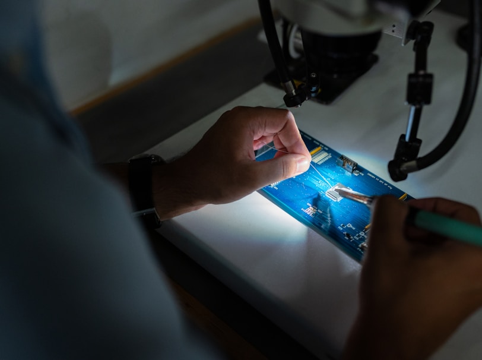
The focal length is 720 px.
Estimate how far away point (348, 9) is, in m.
0.46
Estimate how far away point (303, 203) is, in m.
0.65
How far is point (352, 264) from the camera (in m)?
0.61
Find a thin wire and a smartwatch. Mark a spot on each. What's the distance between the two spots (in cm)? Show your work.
Thin wire: pixel (288, 152), depth ≈ 67.6 cm
Smartwatch: pixel (143, 189), depth ≈ 65.9 cm
Offset in the image plane ≈ 13.7 cm
Depth offset = 67.6 − 65.9 = 1.7 cm
Total distance = √(offset in the image plane² + depth offset²) = √(13.7² + 1.7²) = 13.8 cm
